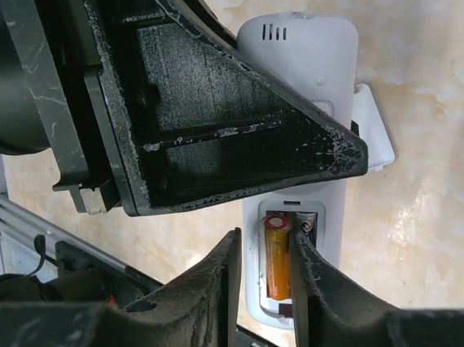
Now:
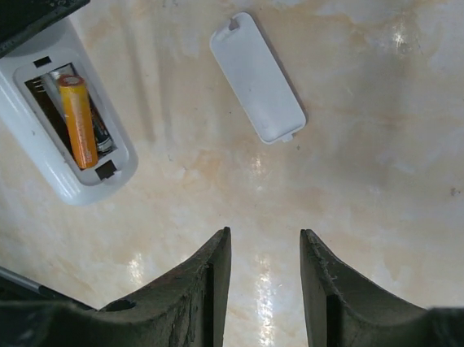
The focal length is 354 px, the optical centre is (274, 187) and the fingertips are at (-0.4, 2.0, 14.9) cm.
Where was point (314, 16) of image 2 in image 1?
[412, 93]
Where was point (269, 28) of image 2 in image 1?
[379, 95]
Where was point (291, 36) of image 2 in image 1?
[394, 103]
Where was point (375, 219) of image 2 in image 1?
[433, 232]
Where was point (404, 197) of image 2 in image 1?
[456, 218]
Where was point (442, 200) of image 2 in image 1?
out of view
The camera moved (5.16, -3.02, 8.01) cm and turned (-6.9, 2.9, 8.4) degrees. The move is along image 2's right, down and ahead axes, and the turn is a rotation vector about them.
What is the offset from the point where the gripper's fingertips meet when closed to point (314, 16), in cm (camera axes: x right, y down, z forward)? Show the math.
Match in image 1: (412, 93)
Lens distortion: small
With the camera's turn undone = (412, 93) rotated by (6.9, -2.9, -8.4) degrees = (379, 29)
Shift in x = 379 − 314 = 65 px
Pixels from centre = 379 − 274 = 105 px
Depth = (focal length × move right − pixels from centre × move ahead) ÷ shift = (354 × 5.16 − 105 × 8.01) ÷ 65 = (1826.64 − 841.05) ÷ 65 = 985.59 ÷ 65 = 15.2 cm
Right of the camera = (x − centre x) × depth ÷ focal length = (314 − 274) × 15.2 ÷ 354 = 1.7 cm
Down from the camera = (y − centre y) × depth ÷ focal length = (16 − 187) × 15.2 ÷ 354 = -7.3 cm
From the fingertips = (right, down, depth) − fingertips = (1.7, -7.3, 15.2) − (-0.4, 2.0, 14.9) = (2.1, -9.3, 0.3) cm
Between the fingers? no
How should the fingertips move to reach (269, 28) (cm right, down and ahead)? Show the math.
Match in image 1: (379, 95)
Lens distortion: small
With the camera's turn undone = (379, 95) rotated by (6.9, -2.9, -8.4) degrees = (346, 36)
Shift in x = 346 − 269 = 77 px
Pixels from centre = 346 − 274 = 72 px
Depth = (focal length × move right − pixels from centre × move ahead) ÷ shift = (354 × 5.16 − 72 × 8.01) ÷ 77 = (1826.64 − 576.72) ÷ 77 = 1249.92 ÷ 77 = 16.2 cm
Right of the camera = (x − centre x) × depth ÷ focal length = (269 − 274) × 16.2 ÷ 354 = -0.2 cm
Down from the camera = (y − centre y) × depth ÷ focal length = (28 − 187) × 16.2 ÷ 354 = -7.3 cm
From the fingertips = (right, down, depth) − fingertips = (-0.2, -7.3, 16.2) − (-0.4, 2.0, 14.9) = (0.2, -9.3, 1.3) cm
Between the fingers? no
